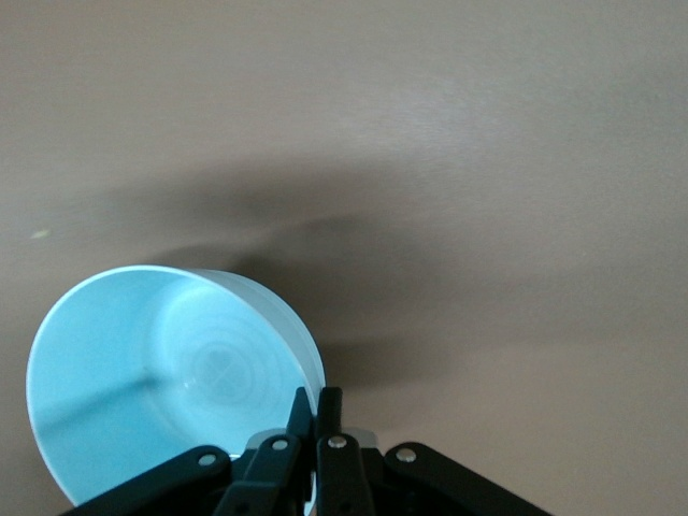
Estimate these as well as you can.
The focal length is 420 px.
Is there a blue bowl in this image? Yes or no?
=> Yes
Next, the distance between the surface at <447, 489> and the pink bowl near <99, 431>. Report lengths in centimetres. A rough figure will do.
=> Can't see any pink bowl
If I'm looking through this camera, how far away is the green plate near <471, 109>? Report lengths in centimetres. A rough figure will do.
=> Not in frame
